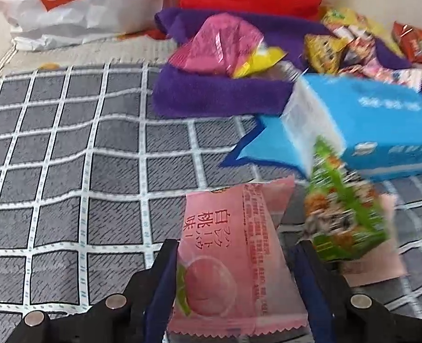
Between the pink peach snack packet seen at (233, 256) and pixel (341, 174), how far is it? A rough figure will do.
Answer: 9 centimetres
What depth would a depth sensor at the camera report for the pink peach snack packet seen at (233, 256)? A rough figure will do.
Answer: 11 centimetres
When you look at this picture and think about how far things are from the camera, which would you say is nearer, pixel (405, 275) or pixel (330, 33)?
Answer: pixel (405, 275)
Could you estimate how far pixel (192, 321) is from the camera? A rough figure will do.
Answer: 10 centimetres
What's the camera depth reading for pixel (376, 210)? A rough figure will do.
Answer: 14 centimetres
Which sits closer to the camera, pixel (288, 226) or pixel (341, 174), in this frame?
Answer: pixel (341, 174)
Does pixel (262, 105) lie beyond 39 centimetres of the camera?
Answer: no
